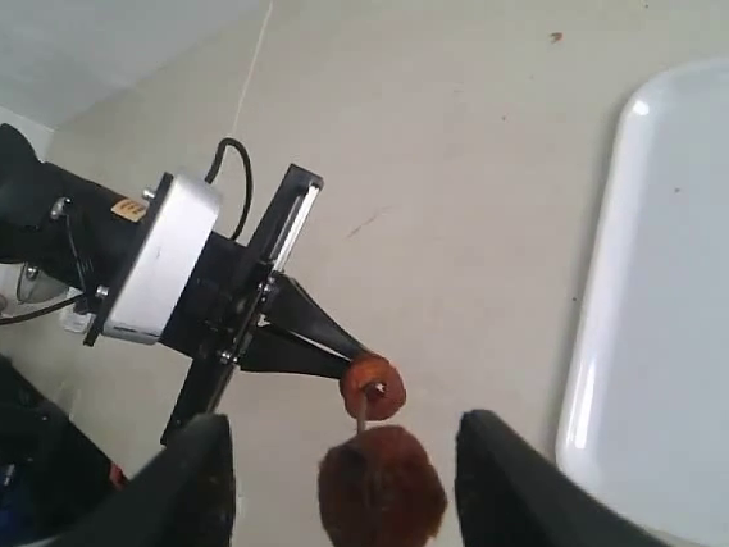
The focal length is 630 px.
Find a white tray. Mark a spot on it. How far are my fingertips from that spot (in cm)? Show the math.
Where the fingertips would meet: pixel (346, 459), depth ≈ 12.0 cm
White tray: pixel (655, 423), depth ≈ 34.3 cm
Forward = object depth − fingertip depth = 34.3 − 12.0 = 22.3 cm
Right of the fingertips ≈ 16.9 cm
Down from the fingertips ≈ 4.2 cm
Distance = √(forward² + right² + down²) = √(22.3² + 16.9² + 4.2²) = 28.3 cm
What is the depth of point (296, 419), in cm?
58.5
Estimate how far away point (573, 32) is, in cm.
47.3
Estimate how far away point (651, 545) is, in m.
0.07
